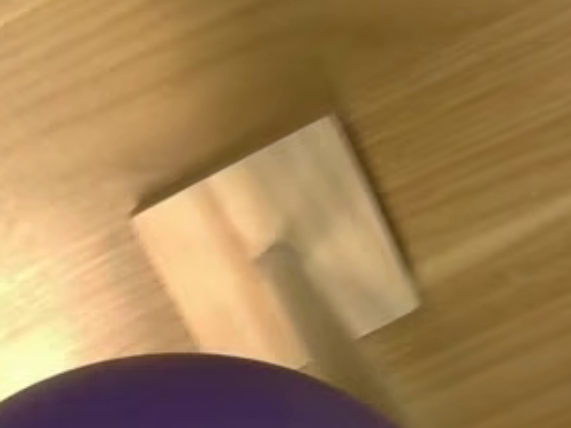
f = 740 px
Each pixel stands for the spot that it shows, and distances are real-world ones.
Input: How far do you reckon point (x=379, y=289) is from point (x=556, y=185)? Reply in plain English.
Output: The distance from point (x=379, y=289) to point (x=556, y=185) is 8.6 cm.
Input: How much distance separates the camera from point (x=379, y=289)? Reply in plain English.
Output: From where the picture was taken, point (x=379, y=289) is about 29.1 cm away.
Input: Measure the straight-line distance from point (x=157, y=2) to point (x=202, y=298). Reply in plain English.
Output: The actual distance between point (x=157, y=2) and point (x=202, y=298) is close to 11.1 cm.
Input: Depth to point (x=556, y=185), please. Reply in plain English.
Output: Along the camera's viewing axis, point (x=556, y=185) is 31.6 cm out.
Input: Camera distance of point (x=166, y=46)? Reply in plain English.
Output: The camera is separated from point (x=166, y=46) by 27.9 cm.
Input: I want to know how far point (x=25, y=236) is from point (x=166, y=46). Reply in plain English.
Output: The Euclidean distance from point (x=25, y=236) to point (x=166, y=46) measures 9.2 cm.
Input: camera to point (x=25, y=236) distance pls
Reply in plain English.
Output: Measured from the camera, point (x=25, y=236) is 28.2 cm away.
